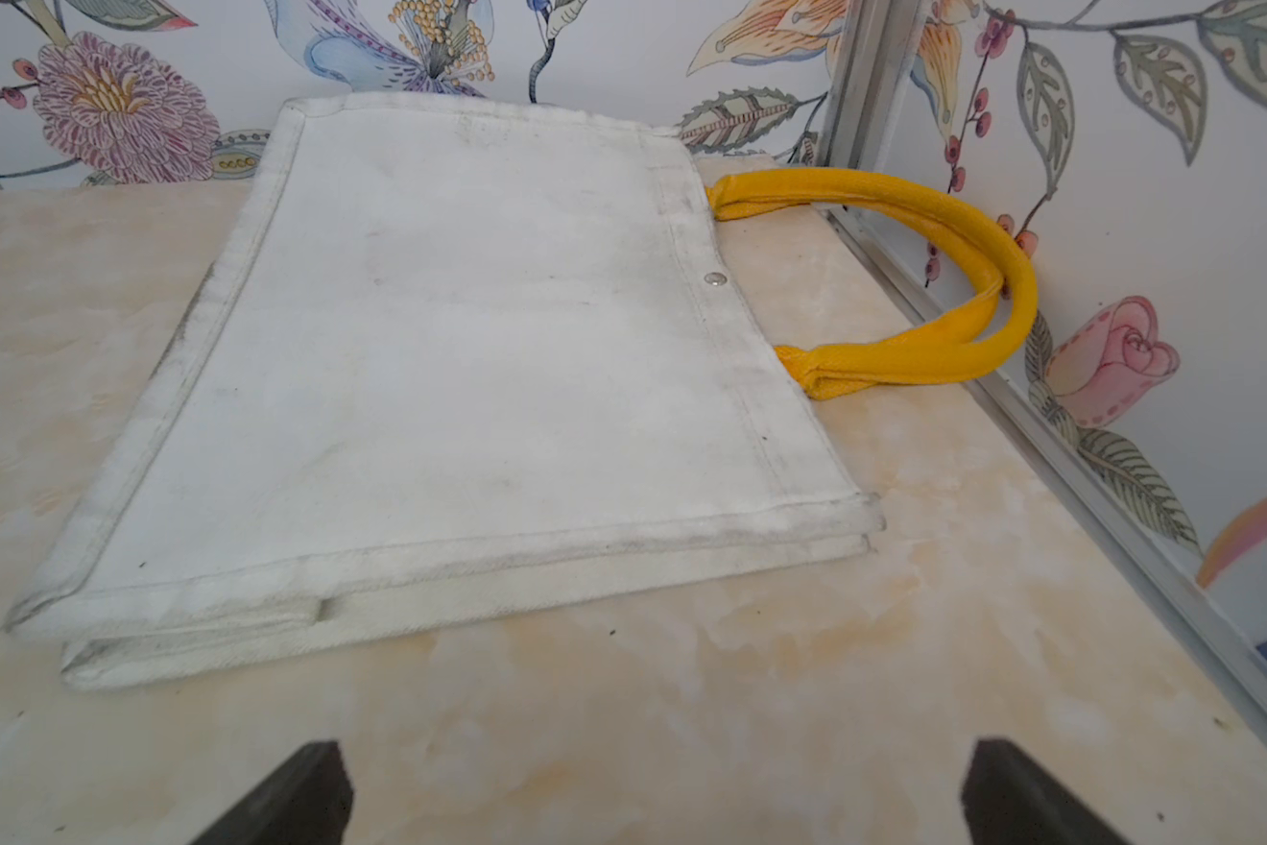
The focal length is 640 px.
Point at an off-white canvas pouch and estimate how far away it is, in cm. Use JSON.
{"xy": [453, 348], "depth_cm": 27.4}
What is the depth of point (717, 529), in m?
0.203
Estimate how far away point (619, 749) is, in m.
0.176
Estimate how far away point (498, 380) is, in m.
0.260
